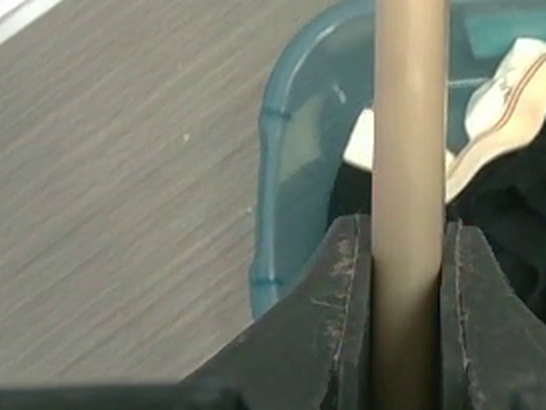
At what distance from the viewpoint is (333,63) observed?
0.51 m

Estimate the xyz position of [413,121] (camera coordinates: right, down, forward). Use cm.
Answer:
(2.0, -1.2, 11.8)

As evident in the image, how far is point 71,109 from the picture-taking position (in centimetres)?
65.5

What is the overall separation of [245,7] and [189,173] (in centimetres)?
12.8

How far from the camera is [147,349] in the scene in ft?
1.95

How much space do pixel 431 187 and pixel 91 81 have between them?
566mm

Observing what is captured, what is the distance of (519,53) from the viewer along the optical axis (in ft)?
1.57

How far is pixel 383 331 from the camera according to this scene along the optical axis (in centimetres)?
11.7

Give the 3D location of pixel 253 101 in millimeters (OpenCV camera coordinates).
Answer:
(-12, -73, 613)

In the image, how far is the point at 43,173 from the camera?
650 millimetres

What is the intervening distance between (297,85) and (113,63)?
0.20 m

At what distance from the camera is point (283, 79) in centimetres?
50.6

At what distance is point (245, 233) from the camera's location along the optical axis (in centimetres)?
59.2

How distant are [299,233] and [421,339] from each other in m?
0.40

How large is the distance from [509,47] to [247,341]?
0.43 metres

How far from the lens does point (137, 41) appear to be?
652mm

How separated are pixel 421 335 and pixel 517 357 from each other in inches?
1.18

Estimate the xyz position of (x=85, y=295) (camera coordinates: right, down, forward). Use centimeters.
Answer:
(-12.3, 6.0, 61.7)
